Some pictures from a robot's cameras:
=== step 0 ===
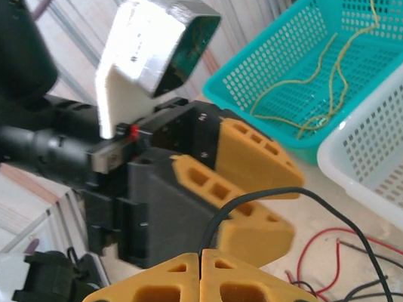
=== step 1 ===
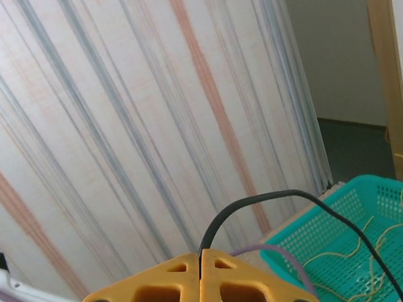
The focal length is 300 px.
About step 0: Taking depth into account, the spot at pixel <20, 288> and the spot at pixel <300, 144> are 39.8 centimeters apart.
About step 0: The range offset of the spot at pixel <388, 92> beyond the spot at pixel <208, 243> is 25.5 centimeters.
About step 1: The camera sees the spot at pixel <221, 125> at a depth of 79.7 centimeters.
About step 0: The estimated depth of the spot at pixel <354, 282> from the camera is 34.9 centimeters.
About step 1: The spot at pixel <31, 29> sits 58.4 centimeters from the camera.
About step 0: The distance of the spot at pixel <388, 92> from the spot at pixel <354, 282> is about 23.6 centimeters.
